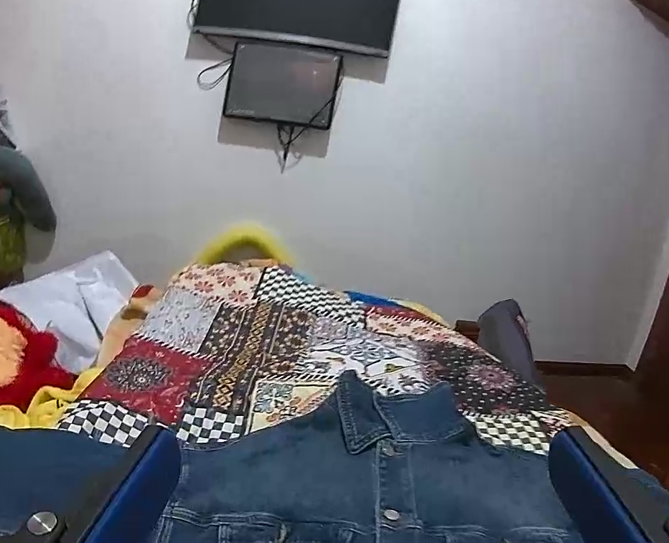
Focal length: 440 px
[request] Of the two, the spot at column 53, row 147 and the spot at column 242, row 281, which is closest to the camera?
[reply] the spot at column 242, row 281
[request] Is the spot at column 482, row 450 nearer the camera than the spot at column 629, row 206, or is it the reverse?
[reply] the spot at column 482, row 450
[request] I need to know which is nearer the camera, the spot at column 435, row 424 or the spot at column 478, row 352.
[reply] the spot at column 435, row 424
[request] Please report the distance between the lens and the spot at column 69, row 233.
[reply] approximately 1647 millimetres
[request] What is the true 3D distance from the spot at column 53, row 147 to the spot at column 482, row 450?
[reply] approximately 1876 millimetres
